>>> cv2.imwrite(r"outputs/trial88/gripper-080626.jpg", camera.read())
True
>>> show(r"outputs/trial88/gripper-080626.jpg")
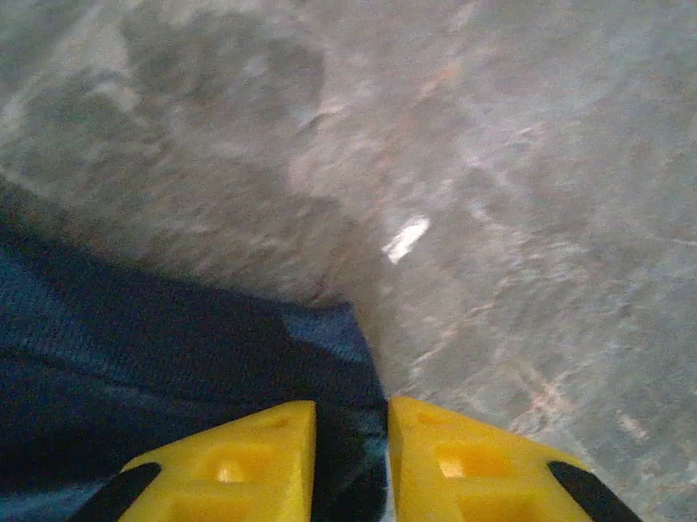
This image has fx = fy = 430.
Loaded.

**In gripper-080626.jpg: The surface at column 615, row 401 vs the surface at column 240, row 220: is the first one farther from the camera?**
Yes.

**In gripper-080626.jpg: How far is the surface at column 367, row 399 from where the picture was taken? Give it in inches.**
3.6

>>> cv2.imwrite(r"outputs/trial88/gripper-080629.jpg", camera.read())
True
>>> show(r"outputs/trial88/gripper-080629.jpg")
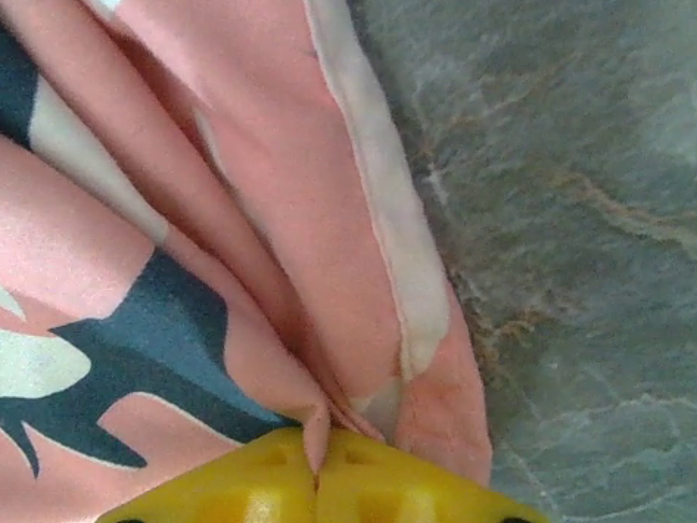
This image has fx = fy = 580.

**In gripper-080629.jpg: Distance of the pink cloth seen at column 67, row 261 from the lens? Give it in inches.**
2.9

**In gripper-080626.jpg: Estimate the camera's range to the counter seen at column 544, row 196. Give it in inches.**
3.6

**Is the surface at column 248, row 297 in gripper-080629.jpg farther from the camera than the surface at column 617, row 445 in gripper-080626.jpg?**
No.

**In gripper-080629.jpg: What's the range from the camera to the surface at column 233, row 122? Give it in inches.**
2.8

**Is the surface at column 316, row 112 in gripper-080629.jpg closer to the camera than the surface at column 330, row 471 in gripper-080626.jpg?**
Yes.

